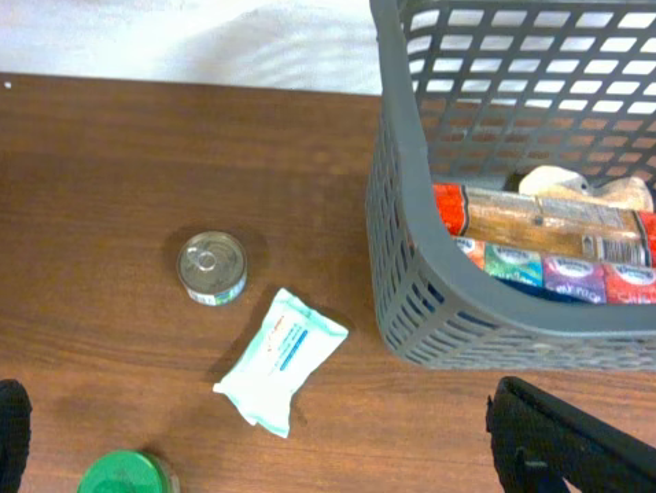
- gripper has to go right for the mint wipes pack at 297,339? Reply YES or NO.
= YES
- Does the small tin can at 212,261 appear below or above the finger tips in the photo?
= above
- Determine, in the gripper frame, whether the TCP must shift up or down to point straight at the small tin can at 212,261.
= down
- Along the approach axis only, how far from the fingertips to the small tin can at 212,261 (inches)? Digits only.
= 14.0
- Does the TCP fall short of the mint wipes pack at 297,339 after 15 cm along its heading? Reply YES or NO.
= YES
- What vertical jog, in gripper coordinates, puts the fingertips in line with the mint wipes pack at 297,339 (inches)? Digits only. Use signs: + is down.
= 8.2
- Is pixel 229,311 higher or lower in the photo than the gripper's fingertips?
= higher
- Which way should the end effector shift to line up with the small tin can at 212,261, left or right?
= left
